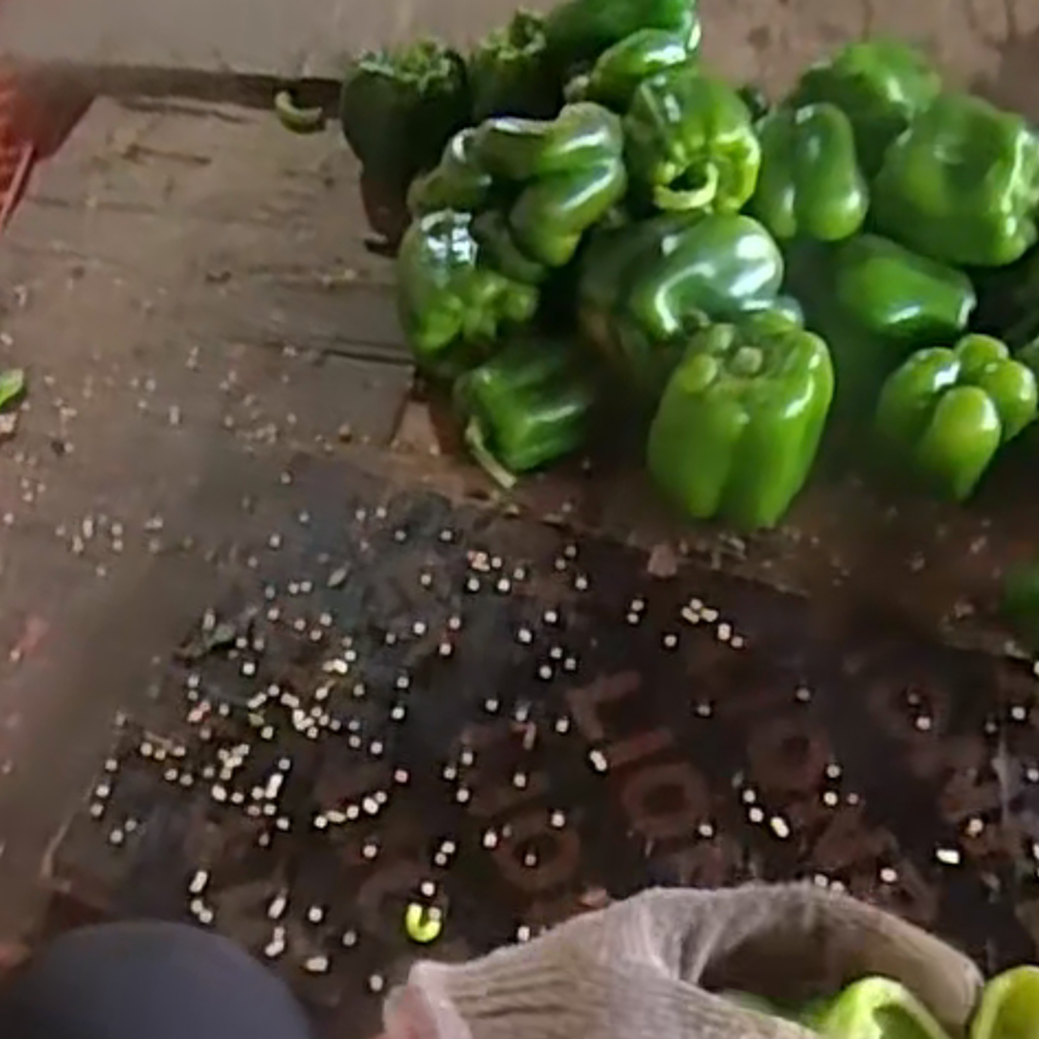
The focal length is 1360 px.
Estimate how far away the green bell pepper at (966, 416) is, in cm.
67.1
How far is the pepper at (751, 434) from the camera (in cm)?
66.6
